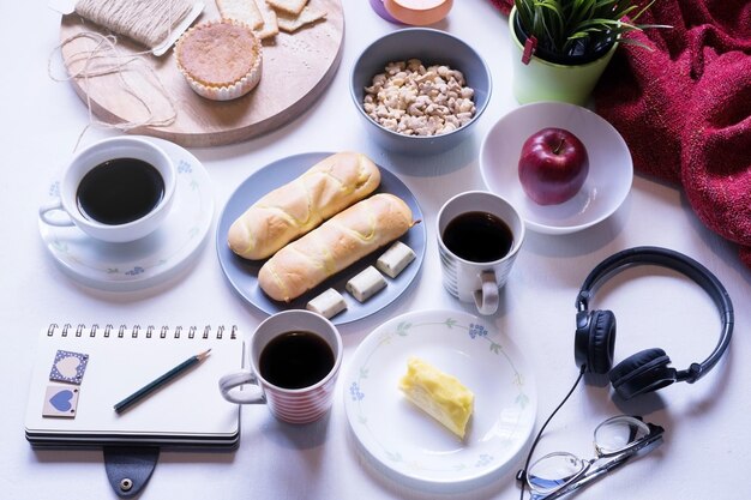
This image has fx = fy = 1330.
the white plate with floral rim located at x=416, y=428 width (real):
0.18 m
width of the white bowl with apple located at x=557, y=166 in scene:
0.16 m
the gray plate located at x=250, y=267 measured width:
0.20 m
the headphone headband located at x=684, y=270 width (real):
0.14 m
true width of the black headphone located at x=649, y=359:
0.15 m
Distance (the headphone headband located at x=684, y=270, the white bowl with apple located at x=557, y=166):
0.16 m
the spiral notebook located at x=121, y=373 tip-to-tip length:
0.19 m
